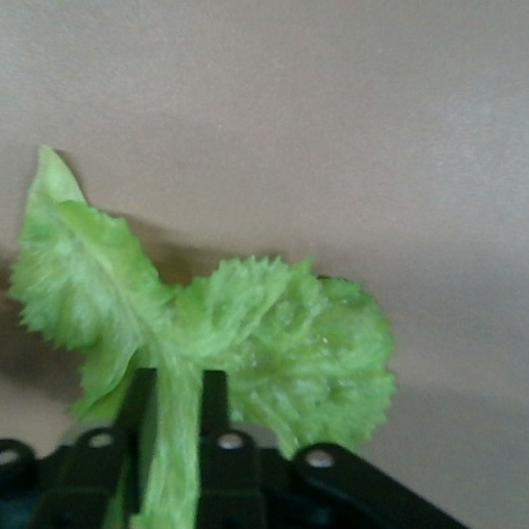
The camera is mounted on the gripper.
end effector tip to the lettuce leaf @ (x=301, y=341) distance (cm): 5
